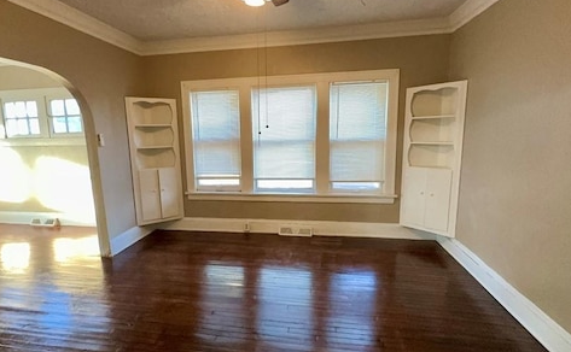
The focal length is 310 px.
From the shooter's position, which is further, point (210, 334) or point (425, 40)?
point (425, 40)

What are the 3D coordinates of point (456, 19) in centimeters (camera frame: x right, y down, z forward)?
(185, -170, 361)

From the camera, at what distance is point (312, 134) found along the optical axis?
13.8ft

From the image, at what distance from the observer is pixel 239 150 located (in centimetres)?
436

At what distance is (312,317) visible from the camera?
95.2 inches

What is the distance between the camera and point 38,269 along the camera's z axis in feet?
10.3

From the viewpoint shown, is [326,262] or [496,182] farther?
[326,262]

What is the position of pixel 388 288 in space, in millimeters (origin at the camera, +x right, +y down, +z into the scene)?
(932, 1047, 2912)

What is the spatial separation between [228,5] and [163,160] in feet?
7.70

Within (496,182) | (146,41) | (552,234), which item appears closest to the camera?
(552,234)

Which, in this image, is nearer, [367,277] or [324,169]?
[367,277]

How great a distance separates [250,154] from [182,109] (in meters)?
1.16

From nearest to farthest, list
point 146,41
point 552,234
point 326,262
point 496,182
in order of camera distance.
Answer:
point 552,234
point 496,182
point 326,262
point 146,41

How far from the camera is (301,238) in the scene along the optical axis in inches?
167

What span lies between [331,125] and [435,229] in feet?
5.84

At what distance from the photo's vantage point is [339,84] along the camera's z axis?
408 cm

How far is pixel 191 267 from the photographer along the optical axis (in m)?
3.30

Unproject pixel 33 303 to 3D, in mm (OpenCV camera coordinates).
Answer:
(-2221, 1120, 2507)

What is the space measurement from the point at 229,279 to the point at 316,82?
8.70 feet

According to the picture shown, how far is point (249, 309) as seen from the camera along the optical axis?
2509 millimetres

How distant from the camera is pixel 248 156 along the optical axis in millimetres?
4345

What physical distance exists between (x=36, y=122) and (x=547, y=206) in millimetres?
6286

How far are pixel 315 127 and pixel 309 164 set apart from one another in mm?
509
